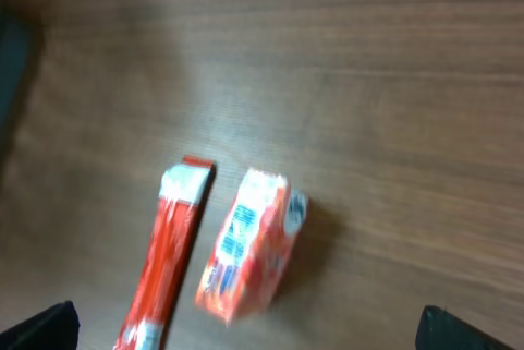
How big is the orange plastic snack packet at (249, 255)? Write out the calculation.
Physical size: about 7.2 cm
Edge pixels: (223, 319), (283, 176)
Size in pixels = sqrt((283 - 223)^2 + (319 - 176)^2) = 155 px
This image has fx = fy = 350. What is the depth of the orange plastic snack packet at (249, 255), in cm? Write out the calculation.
Depth = focal length * physical size / size in pixels = 350 * 7.2 / 155 = 16.3 cm
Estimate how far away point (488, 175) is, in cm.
18.1
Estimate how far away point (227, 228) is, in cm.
17.1
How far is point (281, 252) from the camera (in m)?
0.184
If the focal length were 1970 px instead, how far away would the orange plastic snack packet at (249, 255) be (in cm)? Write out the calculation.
Depth = focal length * physical size / size in pixels = 1970 * 7.2 / 155 = 91.5 cm
